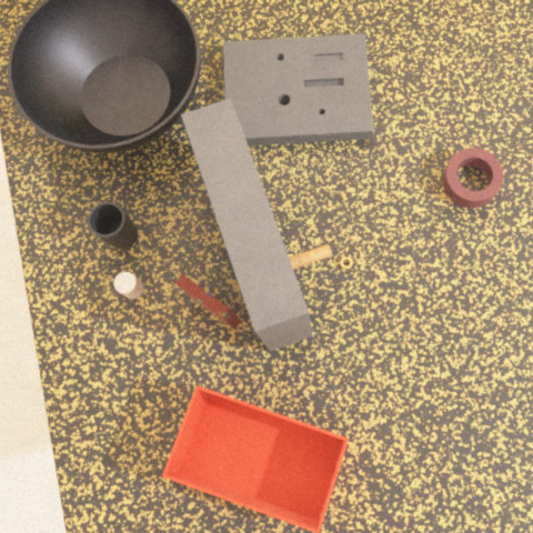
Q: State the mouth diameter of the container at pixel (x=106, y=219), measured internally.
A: 2.7 centimetres
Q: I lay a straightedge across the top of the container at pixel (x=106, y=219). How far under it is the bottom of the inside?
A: 3.5 centimetres
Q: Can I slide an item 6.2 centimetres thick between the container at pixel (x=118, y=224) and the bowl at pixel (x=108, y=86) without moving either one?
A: no
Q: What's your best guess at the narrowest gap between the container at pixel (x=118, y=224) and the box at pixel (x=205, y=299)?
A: 7.2 centimetres
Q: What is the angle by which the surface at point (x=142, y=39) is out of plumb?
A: 45°
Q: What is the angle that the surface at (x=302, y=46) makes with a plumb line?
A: 90°
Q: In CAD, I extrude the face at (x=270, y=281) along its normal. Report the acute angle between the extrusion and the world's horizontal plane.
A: 90°
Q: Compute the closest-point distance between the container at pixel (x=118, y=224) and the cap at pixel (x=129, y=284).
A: 2.7 centimetres
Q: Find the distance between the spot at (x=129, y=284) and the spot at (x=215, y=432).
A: 14.3 centimetres
